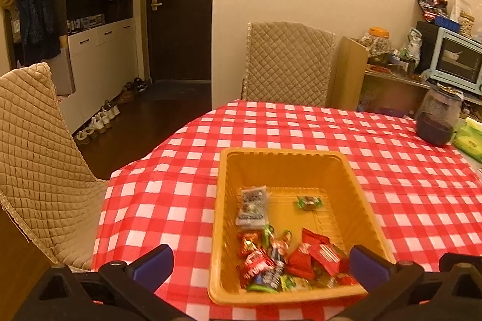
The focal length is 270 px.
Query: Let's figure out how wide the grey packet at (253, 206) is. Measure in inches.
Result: 1.7
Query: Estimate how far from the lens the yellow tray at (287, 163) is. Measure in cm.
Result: 46.2
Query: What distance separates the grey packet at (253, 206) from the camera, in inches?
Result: 15.8
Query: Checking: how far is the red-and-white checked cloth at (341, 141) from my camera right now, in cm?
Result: 63.2
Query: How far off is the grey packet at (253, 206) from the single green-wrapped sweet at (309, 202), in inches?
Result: 3.8
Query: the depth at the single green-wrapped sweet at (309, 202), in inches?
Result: 17.2
